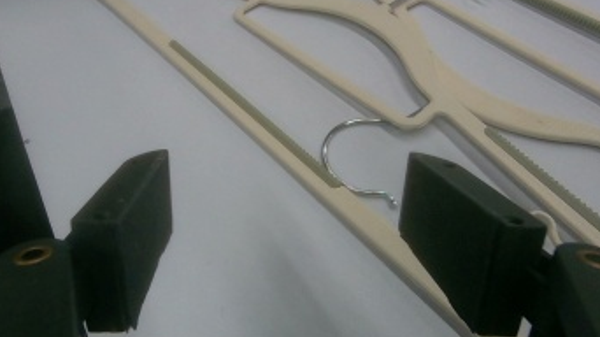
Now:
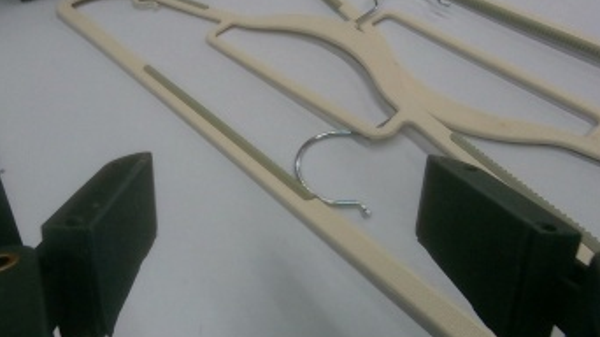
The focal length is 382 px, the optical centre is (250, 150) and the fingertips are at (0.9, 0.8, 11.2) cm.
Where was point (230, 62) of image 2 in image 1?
[258, 41]
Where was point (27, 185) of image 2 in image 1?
[52, 157]
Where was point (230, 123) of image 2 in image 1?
[257, 105]
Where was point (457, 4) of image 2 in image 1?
out of view
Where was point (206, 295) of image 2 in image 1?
[226, 278]
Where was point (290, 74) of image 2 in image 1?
[319, 57]
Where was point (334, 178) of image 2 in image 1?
[361, 166]
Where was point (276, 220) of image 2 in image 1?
[301, 206]
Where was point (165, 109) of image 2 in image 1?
[191, 88]
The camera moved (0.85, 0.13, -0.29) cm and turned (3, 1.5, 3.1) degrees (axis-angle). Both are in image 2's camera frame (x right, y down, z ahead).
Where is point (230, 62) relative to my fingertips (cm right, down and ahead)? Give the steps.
In image 1: (258, 41)
Lens distortion: small
With the camera's turn undone = (258, 41) rotated by (-3, -1.5, -3.1) degrees = (243, 62)
Shift in x = 243 - 230 = 13 px
Pixels from centre = 243 - 250 = -7 px
Depth = (focal length * move right - pixels from centre * move ahead) / shift = (382 * 0.85 - (-7) * (-0.29)) / 13 = (324.7 - 2.03) / 13 = 322.67 / 13 = 24.8 cm
Right of the camera = (x - centre x) * depth / focal length = (230 - 250) * 24.8 / 382 = -1.3 cm
Down from the camera = (y - centre y) * depth / focal length = (62 - 150) * 24.8 / 382 = -5.7 cm
Offset = (right, down, depth) - fingertips = (-1.3, -5.7, 24.8) - (0.9, 0.8, 11.2) = (-2.2, -6.5, 13.6) cm
If I closed now, would that point be between the fingertips? no
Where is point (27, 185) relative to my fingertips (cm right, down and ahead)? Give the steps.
In image 1: (52, 157)
Lens distortion: small
With the camera's turn undone = (52, 157) rotated by (-3, -1.5, -3.1) degrees = (40, 188)
Shift in x = 40 - 27 = 13 px
Pixels from centre = 40 - 250 = -210 px
Depth = (focal length * move right - pixels from centre * move ahead) / shift = (382 * 0.85 - (-210) * (-0.29)) / 13 = (324.7 - 60.9) / 13 = 263.8 / 13 = 20.3 cm
Right of the camera ≈ -12.0 cm
Down from the camera ≈ 1.9 cm
Offset = (right, down, depth) - fingertips = (-12.0, 1.9, 20.3) - (0.9, 0.8, 11.2) = (-12.9, 1.1, 9.1) cm
If I closed now, would that point be between the fingertips? no
